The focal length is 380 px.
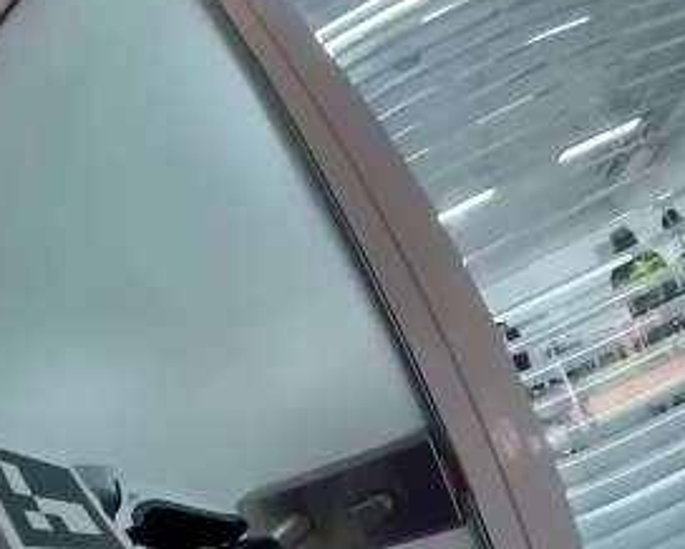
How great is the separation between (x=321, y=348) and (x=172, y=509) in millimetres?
152

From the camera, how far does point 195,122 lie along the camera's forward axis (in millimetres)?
367

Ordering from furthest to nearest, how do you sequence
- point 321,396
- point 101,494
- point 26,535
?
point 321,396, point 101,494, point 26,535

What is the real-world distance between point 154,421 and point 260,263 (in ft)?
0.59

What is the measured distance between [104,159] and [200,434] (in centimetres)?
34.1

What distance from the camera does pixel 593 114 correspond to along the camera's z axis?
0.832 ft

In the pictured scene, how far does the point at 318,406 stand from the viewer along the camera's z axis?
268 mm

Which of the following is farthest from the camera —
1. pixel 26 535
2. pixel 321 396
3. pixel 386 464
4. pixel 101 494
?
pixel 321 396

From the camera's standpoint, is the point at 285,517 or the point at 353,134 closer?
the point at 285,517

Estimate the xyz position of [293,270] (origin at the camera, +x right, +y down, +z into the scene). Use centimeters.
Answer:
(-3.8, -0.4, 29.8)

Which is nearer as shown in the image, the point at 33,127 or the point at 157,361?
the point at 157,361

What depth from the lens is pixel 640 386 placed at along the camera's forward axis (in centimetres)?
20.7

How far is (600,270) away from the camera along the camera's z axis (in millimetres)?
231

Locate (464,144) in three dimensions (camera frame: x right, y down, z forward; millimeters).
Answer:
(88, -95, 274)

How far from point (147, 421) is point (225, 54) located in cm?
38.1

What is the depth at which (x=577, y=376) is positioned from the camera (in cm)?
22.0

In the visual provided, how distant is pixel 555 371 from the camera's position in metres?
0.22

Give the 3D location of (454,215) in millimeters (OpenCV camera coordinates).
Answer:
(77, -42, 265)

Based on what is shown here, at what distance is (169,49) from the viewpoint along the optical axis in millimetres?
411

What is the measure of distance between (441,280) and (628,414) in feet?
0.49

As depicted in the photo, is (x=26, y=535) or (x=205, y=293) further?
(x=205, y=293)

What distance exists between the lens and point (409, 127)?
0.29m

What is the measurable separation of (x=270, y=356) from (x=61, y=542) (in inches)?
8.38
